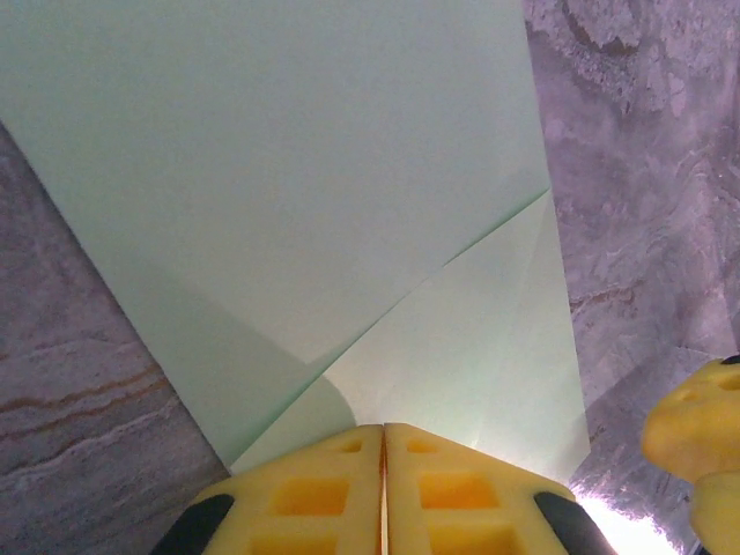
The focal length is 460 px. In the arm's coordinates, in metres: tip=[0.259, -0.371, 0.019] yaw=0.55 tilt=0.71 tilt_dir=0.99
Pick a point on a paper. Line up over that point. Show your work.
Paper: at (471, 363)
Where the gripper would land: (373, 443)
Error right in the picture ~ 0.029 m
Error up in the picture ~ 0.011 m
Picture right, in the arm's axes = (cos(yaw), sin(yaw)) = (cos(0.55), sin(0.55)) = (0.853, 0.523)
Picture up, in the arm's axes = (-sin(yaw), cos(yaw)) = (-0.523, 0.853)
Move = error right * picture right + error up * picture up = 0.029 * (0.853, 0.523) + 0.011 * (-0.523, 0.853) = (0.019, 0.025) m
New position = tip + move = (0.259, -0.371) + (0.019, 0.025) = (0.278, -0.346) m
Length of the move = sqrt(0.019**2 + 0.025**2) = 0.031 m
Lined up before the move (within 0.02 m)? 0.031 >= 0.02, so no
